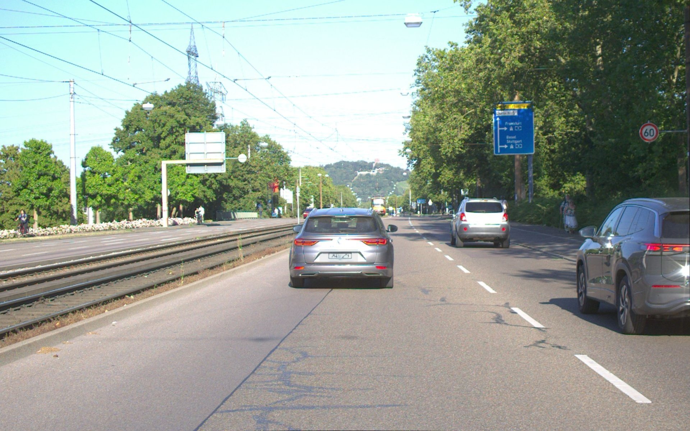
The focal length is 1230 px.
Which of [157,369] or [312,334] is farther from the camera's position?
[312,334]

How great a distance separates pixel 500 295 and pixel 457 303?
2195mm

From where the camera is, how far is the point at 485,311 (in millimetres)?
17958

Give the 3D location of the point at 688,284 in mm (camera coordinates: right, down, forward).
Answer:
(3680, 774, 13112)

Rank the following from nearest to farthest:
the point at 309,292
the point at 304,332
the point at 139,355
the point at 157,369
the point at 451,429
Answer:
the point at 451,429
the point at 157,369
the point at 139,355
the point at 304,332
the point at 309,292

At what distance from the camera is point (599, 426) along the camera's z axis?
864 cm

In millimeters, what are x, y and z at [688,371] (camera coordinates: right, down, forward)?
(3284, 1516, 11694)

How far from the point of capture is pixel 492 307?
18.7m

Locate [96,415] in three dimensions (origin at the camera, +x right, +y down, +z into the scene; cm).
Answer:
(-175, 144, 876)

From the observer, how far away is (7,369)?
11.0 m

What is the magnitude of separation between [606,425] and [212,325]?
7611 millimetres

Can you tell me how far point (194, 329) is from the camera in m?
15.0

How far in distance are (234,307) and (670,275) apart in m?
7.09

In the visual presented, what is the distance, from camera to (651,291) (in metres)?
13.7

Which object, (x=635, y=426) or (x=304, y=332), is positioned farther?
(x=304, y=332)

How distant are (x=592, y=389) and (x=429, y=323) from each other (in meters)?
5.70

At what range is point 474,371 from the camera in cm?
1132

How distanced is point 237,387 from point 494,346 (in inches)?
167

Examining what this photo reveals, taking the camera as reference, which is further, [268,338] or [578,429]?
[268,338]

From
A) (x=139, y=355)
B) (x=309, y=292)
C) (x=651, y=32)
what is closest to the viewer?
(x=139, y=355)

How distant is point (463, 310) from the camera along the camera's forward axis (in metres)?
18.1

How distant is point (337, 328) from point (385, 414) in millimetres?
6290

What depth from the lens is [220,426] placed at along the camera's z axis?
8340 millimetres
